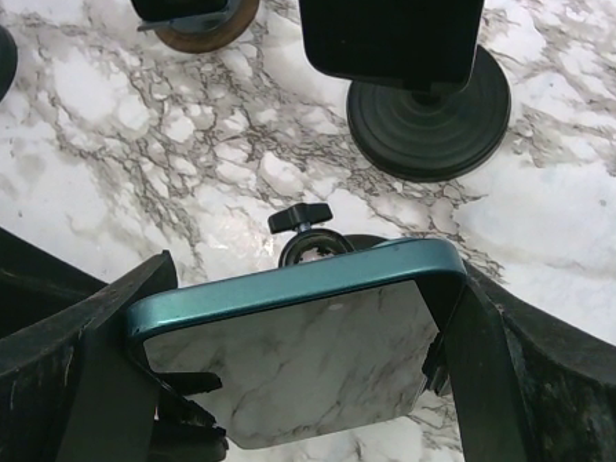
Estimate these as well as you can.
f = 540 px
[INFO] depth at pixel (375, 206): 36.5 cm.
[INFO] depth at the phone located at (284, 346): 12.2 cm.
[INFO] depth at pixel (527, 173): 35.0 cm.
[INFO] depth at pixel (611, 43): 36.0 cm.
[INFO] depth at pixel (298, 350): 12.6 cm.
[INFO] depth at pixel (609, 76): 35.4 cm.
